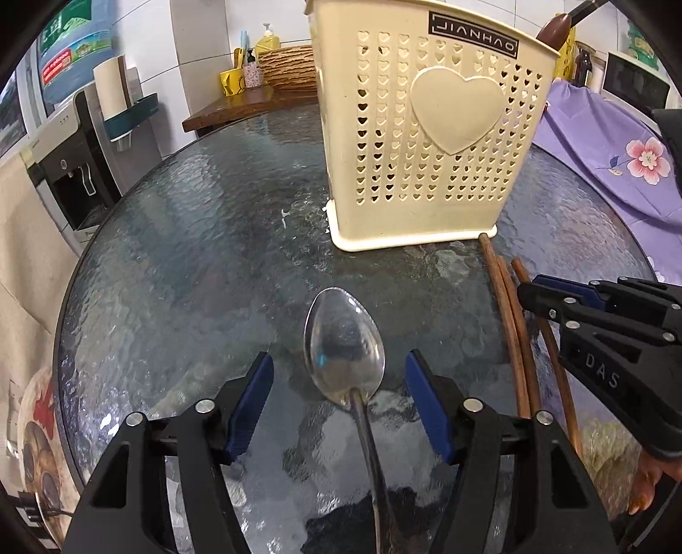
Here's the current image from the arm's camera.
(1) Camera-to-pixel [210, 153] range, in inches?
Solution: Approximately 12.4 inches
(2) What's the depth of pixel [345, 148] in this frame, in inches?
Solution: Approximately 4.6 inches
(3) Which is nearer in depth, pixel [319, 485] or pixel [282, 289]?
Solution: Pixel [319, 485]
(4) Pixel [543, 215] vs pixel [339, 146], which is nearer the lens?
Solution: Pixel [339, 146]
